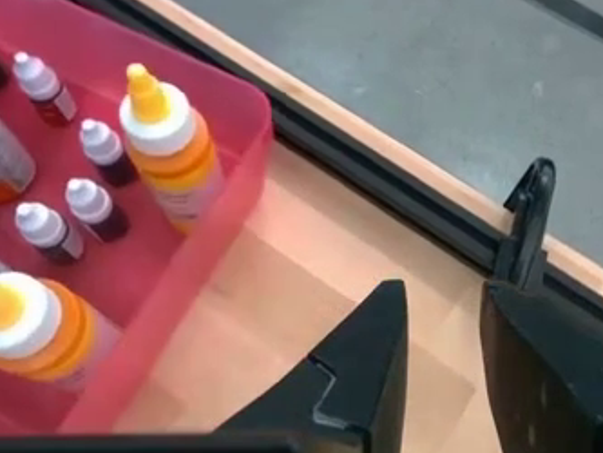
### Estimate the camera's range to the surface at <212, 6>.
about 152.9 centimeters

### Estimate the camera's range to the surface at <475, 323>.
about 30.4 centimeters

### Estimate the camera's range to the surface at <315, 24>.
about 149.3 centimeters

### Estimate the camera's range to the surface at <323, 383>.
about 7.0 centimeters

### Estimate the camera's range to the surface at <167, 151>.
about 25.5 centimeters

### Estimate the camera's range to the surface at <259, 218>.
about 33.4 centimeters

